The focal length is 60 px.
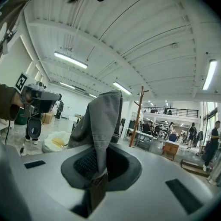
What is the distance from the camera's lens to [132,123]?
13.531 feet

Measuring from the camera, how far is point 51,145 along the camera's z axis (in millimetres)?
998

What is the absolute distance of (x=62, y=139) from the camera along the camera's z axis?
144.6 centimetres

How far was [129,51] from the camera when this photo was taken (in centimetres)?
135.0

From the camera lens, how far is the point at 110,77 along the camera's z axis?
2780mm

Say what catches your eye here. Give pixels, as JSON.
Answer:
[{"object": "cloth", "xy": [100, 125]}]

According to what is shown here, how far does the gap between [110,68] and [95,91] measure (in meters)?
3.182

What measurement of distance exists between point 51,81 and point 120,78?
17.176ft

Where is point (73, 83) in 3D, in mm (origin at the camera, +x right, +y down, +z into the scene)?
(-2649, -1992, 4012)

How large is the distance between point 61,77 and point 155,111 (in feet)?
26.929

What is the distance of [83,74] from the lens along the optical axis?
2746 mm

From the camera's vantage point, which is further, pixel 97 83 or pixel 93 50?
pixel 97 83

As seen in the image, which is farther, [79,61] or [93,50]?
[79,61]

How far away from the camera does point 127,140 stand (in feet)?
12.882

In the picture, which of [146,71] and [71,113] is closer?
[146,71]

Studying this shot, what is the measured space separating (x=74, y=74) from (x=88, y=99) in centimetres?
272.2

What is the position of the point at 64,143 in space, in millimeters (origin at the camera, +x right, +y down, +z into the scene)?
(-1181, 878, 1350)

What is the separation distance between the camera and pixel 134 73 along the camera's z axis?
1978mm
